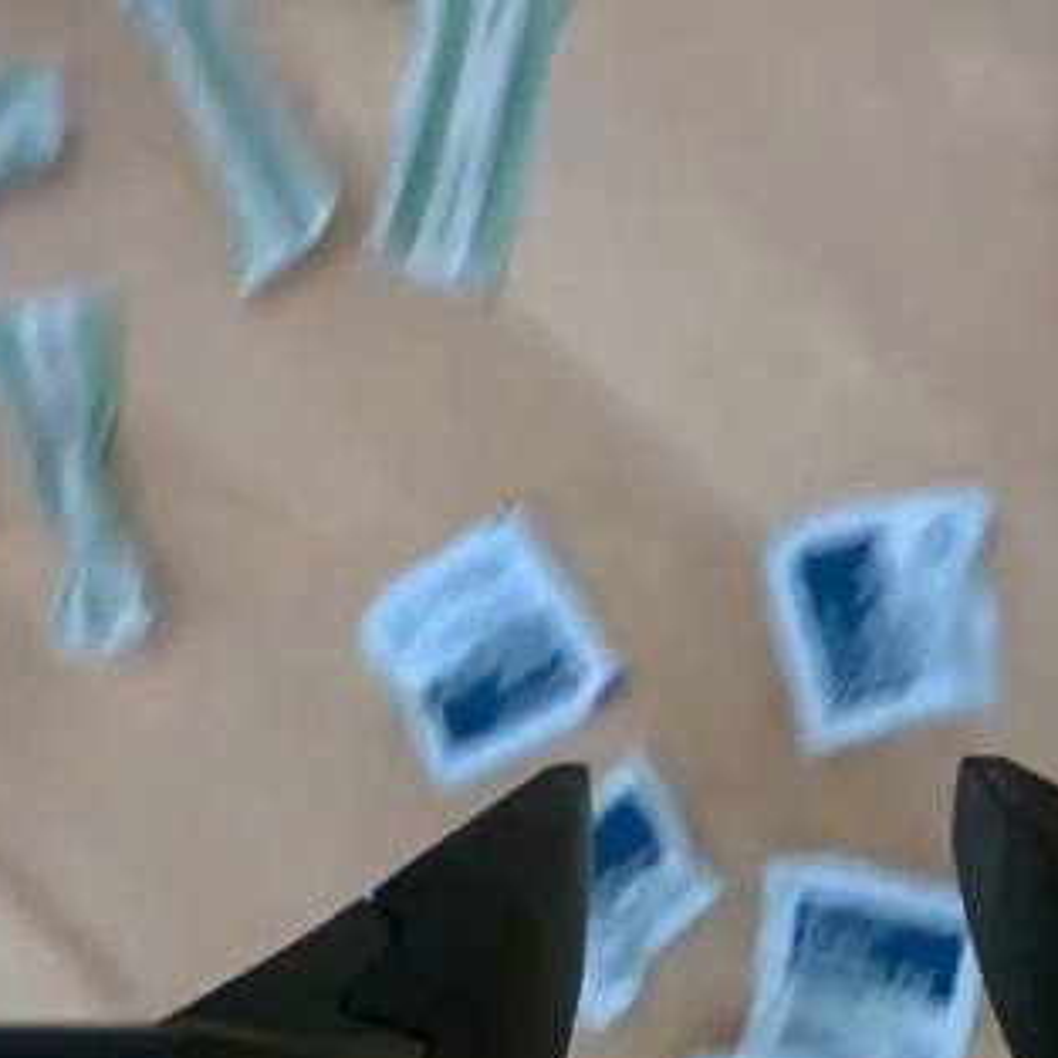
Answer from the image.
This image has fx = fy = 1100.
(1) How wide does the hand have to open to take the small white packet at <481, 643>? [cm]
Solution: Somewhere near 4.8 cm.
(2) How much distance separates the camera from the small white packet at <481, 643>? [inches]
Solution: The depth is 9.7 in.
